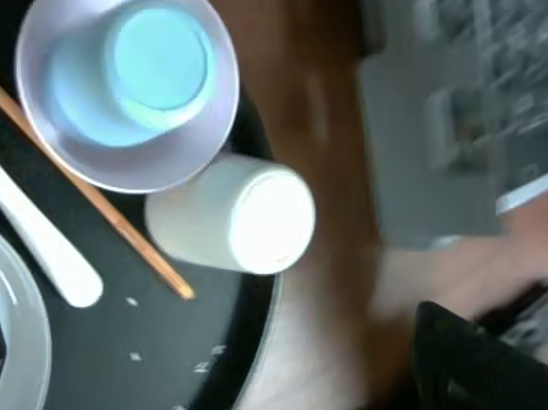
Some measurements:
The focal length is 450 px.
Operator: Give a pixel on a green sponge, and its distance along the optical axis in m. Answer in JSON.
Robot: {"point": null, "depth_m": null}
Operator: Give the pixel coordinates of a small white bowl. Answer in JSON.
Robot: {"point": [51, 59]}
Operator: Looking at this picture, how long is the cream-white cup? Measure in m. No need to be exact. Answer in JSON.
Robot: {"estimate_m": 0.10}
